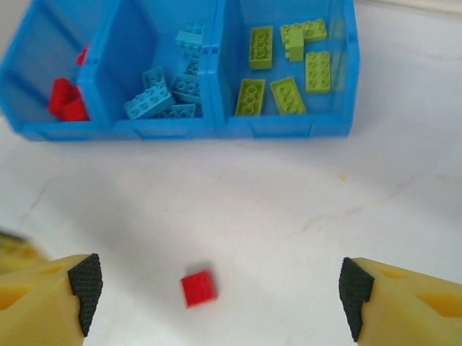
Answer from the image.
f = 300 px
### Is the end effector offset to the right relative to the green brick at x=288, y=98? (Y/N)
N

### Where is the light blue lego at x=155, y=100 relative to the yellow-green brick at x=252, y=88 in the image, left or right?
left

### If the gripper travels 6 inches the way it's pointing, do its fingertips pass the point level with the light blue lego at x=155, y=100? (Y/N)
N

